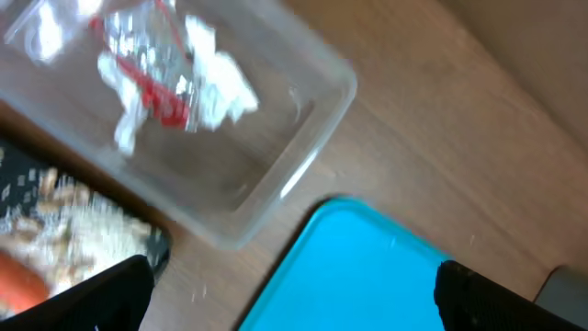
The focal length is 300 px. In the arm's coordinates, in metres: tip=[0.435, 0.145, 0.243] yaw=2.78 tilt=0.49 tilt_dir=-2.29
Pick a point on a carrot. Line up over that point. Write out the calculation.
Carrot: pixel (23, 289)
Where the gripper would land: (254, 194)
Error right in the image ~ -0.216 m
Error up in the image ~ -0.085 m
Image right, in the arm's axes = (cos(yaw), sin(yaw)) = (cos(2.78), sin(2.78)) = (-0.935, 0.354)
Image up, in the arm's axes = (-sin(yaw), cos(yaw)) = (-0.354, -0.935)
Move = error right * image right + error up * image up = -0.216 * (-0.935, 0.354) + (-0.085) * (-0.354, -0.935) = (0.232, 0.003) m
New position = tip + move = (0.435, 0.145) + (0.232, 0.003) = (0.667, 0.148) m
Length of the move = sqrt(0.232**2 + 0.003**2) = 0.232 m
Lined up before the move (within 0.02 m)? 0.232 >= 0.02, so no
